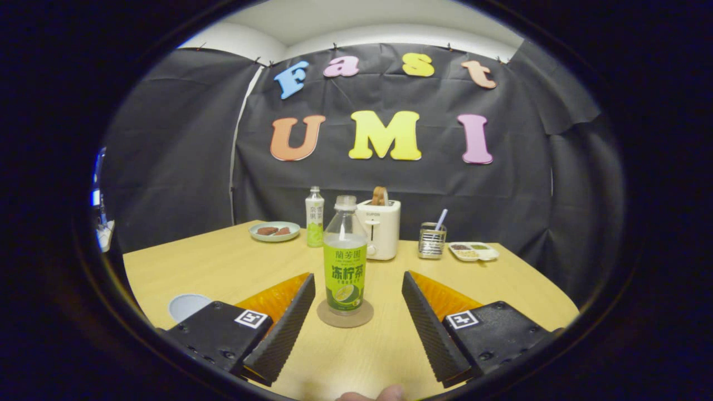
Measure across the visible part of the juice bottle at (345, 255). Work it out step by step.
Real size ≈ 5.3 cm
Opposite edges: (324, 255), (365, 255)
Size in the image = 365 − 324 = 41 px
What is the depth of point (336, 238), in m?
0.217
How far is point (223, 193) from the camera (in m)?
0.891
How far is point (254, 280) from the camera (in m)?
0.281
